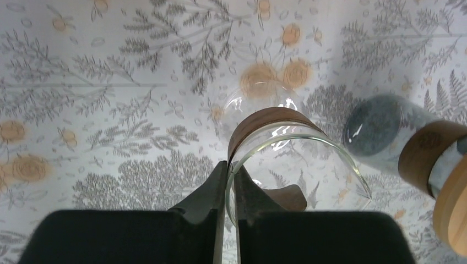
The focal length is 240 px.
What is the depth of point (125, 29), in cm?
20.0
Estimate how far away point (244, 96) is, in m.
0.245
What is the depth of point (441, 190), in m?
0.164
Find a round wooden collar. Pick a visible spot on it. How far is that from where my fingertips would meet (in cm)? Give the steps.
Where the fingertips would meet: at (231, 164), depth ≈ 14.9 cm
Round wooden collar: at (436, 136), depth ≈ 20.0 cm
Forward = object depth − fingertip depth = 20.0 − 14.9 = 5.1 cm
Right of the fingertips ≈ 17.5 cm
Down from the fingertips ≈ -1.7 cm
Total distance = √(forward² + right² + down²) = √(5.1² + 17.5² + (-1.7)²) = 18.3 cm
